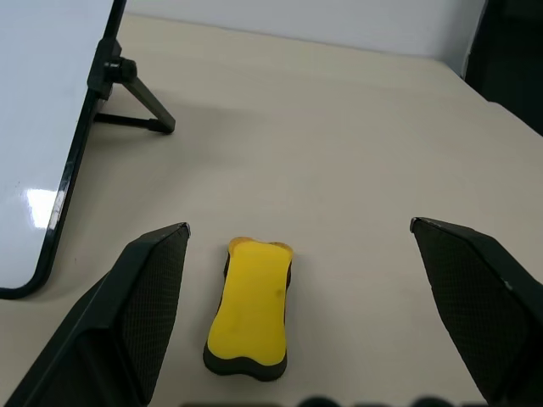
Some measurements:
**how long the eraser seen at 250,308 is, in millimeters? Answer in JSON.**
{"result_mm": 64}

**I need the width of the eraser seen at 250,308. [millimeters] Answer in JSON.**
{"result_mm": 31}

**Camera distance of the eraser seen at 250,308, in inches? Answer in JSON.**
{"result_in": 6.0}

